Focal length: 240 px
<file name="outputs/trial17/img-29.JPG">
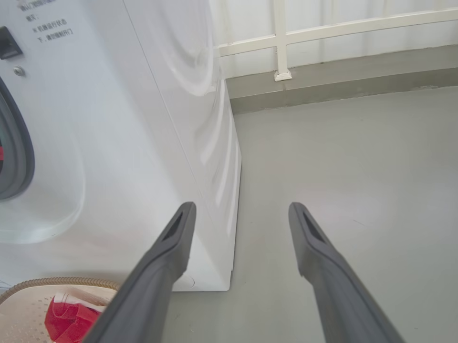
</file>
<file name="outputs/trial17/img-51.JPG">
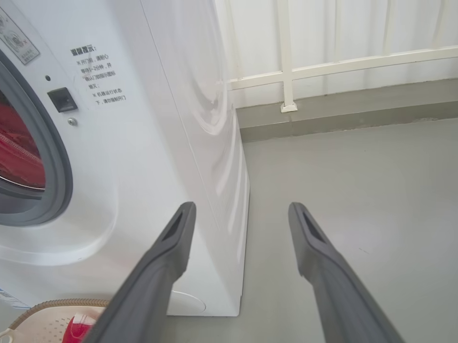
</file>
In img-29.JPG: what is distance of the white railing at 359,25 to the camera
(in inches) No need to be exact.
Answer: Approx. 36in
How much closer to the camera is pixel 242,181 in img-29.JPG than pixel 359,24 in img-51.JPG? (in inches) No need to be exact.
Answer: 10in
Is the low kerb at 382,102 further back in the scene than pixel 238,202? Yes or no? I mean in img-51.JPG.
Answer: Yes
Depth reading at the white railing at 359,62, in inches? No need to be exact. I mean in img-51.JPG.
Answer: Approx. 38in
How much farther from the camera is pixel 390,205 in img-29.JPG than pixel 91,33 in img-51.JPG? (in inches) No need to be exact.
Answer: 13in
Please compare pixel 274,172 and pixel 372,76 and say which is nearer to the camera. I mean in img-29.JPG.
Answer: Pixel 274,172
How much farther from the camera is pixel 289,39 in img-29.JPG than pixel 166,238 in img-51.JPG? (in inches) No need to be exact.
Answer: 34in
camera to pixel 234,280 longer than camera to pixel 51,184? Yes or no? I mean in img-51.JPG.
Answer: Yes
